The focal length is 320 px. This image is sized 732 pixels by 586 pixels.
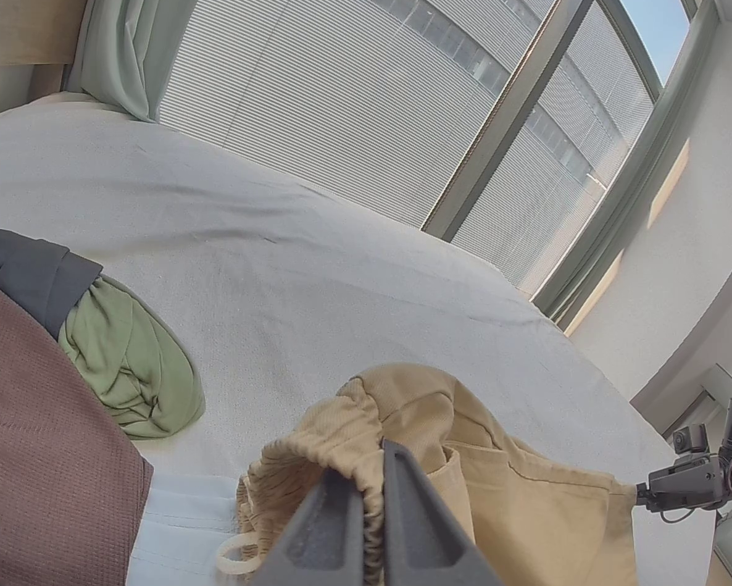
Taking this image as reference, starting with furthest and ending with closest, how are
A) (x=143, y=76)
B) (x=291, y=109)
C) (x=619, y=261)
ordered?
1. (x=619, y=261)
2. (x=291, y=109)
3. (x=143, y=76)

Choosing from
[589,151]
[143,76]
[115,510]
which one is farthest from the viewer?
[589,151]

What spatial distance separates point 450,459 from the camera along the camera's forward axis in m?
0.105

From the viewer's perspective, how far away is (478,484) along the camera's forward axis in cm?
15.6

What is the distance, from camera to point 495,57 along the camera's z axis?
3.865 feet

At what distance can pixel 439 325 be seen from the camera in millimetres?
619

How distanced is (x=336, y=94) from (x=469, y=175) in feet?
2.311

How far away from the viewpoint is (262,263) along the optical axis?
474mm

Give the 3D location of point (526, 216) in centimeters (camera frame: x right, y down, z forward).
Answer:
(90.3, -42.5, 165.5)

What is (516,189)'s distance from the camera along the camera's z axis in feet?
4.995

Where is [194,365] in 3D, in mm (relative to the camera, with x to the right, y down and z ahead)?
(-146, 62, 251)

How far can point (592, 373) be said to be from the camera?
92.2 cm

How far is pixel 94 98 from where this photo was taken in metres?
0.664

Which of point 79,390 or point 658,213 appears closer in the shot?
point 79,390

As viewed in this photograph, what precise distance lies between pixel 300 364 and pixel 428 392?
0.828 ft

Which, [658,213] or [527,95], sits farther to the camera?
[658,213]

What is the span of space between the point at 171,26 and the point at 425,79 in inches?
37.88

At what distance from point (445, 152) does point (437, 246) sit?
0.476 m

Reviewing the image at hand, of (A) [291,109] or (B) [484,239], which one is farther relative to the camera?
(B) [484,239]

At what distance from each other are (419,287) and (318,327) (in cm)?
38.8

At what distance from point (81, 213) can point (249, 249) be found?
0.248 m

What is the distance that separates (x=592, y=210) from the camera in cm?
177.6

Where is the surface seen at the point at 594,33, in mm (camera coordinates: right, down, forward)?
(1204, -1349, 1142)
